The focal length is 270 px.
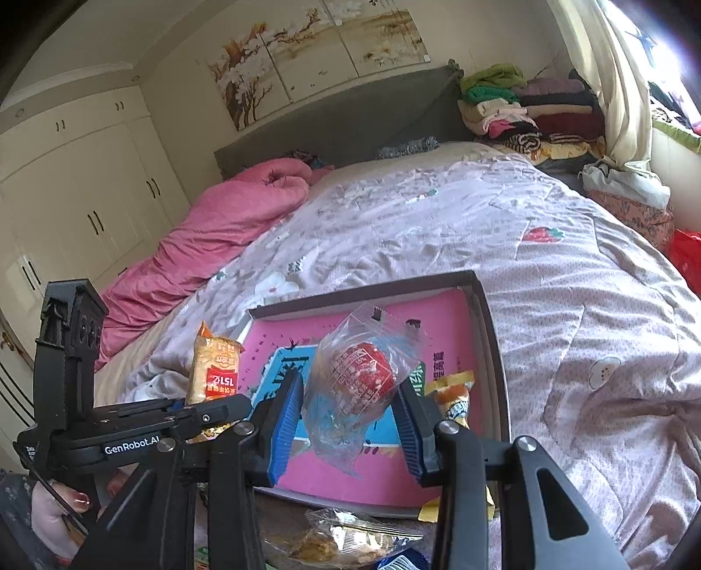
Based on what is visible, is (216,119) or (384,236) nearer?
(384,236)

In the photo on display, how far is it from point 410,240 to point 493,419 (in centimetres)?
34.9

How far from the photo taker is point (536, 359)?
0.169 m

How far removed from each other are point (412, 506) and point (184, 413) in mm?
154

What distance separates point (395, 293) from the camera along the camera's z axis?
295mm

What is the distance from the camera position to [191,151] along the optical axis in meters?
2.076

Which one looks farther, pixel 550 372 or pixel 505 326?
pixel 505 326

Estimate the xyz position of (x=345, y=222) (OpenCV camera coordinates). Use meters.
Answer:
(-0.003, -0.196, 0.611)

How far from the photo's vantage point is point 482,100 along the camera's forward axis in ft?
3.508

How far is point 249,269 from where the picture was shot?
608 millimetres

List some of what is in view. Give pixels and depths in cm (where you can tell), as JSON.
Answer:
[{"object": "quilt", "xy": [570, 307], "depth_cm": 19.2}, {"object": "orange packet", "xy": [213, 371], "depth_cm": 17.0}, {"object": "clear pouch", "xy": [359, 386]}, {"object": "tray", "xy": [493, 351], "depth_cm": 18.4}]

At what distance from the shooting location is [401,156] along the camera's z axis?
1.477m

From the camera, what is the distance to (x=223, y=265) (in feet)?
2.412

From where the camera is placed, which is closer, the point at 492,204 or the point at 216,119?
the point at 492,204

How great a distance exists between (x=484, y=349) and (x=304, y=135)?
2.115 meters

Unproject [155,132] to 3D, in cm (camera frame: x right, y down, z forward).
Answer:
(-212.1, -192.7, 191.9)

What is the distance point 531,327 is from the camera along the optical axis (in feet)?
0.662

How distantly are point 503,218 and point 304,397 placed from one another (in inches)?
17.51
